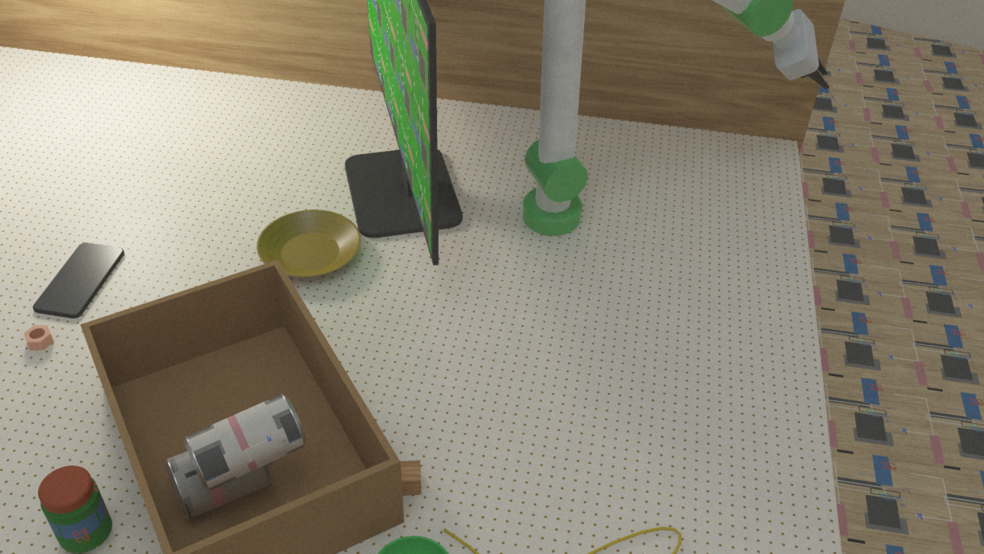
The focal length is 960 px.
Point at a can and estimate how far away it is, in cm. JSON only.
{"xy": [245, 441], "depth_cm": 106.2}
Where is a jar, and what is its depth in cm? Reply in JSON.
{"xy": [74, 509], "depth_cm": 105.2}
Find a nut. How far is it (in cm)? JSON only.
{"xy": [36, 334], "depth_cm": 134.5}
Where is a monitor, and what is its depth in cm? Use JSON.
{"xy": [414, 129], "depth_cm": 132.6}
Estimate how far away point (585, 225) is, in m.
1.565
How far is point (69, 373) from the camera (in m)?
1.303
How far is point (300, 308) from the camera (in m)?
1.237
